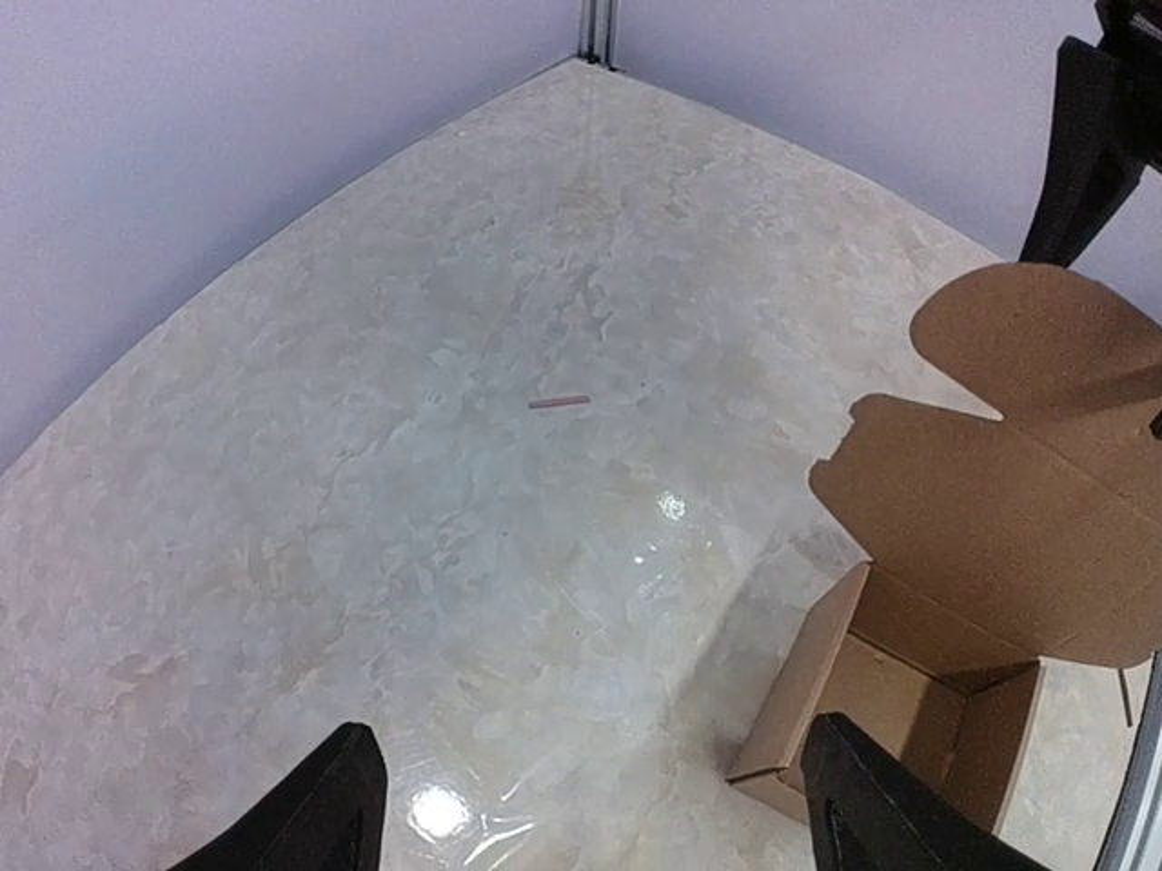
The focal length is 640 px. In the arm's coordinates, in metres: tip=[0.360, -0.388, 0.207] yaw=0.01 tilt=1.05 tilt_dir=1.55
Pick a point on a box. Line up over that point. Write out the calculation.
Box: pixel (1010, 530)
Where the gripper would land: (571, 795)
Gap right in the picture ≈ 0.156 m
Gap up in the picture ≈ 0.066 m
Picture right, in the arm's axes = (cos(yaw), sin(yaw)) = (cos(0.01), sin(0.01)) = (1.000, 0.010)
Picture up, in the arm's axes = (-sin(yaw), cos(yaw)) = (-0.010, 1.000)
Move = gap right × picture right + gap up × picture up = 0.156 × (1.000, 0.010) + 0.066 × (-0.010, 1.000) = (0.155, 0.068) m
New position = tip + move = (0.360, -0.388) + (0.155, 0.068) = (0.515, -0.320) m
Distance to move = √(0.155² + 0.068²) = 0.169 m
Already lined up (within 0.02 m)? 0.169 ≥ 0.02, so no
